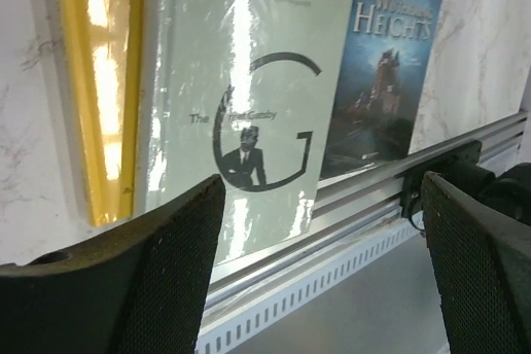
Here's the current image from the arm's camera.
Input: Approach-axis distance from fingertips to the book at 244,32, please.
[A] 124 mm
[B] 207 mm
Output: A
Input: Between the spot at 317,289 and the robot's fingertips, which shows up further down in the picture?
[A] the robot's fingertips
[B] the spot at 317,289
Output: B
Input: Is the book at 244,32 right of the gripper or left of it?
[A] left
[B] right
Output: A
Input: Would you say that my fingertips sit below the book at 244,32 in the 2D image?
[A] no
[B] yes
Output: B
